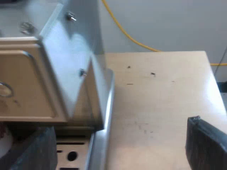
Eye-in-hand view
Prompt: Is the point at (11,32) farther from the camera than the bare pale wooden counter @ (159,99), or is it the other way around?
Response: bare pale wooden counter @ (159,99)

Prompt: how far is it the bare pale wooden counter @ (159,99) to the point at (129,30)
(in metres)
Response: 0.739

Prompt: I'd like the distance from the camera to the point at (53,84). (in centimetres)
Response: 19.3

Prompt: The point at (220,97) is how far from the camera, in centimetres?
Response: 53.0

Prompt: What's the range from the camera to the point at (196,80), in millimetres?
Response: 576

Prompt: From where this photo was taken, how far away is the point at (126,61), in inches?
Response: 25.6

